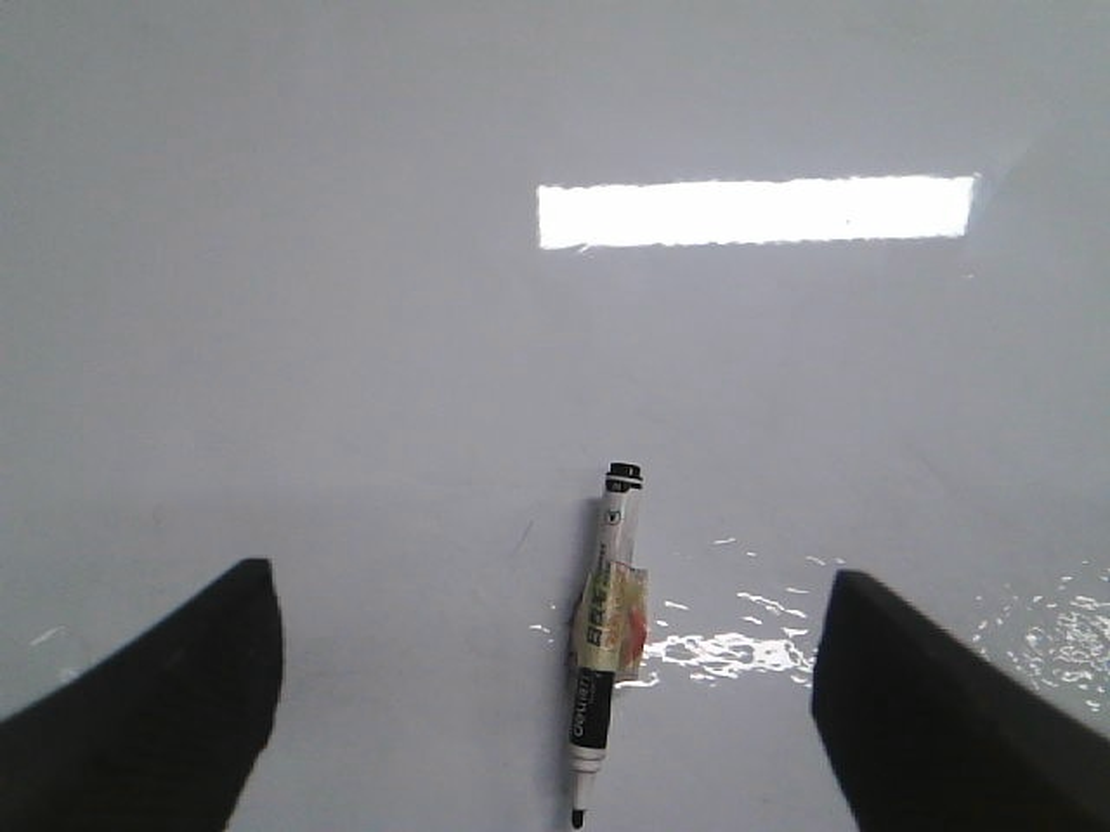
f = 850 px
Query: Could you tell me whether the bright rectangular light at (876, 207) would fit into a gap 1.3 cm wide? Write 1 for yes and 0 for no.
Result: 0
Query: How long is the bright rectangular light at (876, 207), measured along its longest visible side (cm)? Digits only.
Result: 20.6
Query: What's the distance to the bright rectangular light at (876, 207) from the camera position (cm)? Digits only.
Result: 40.9
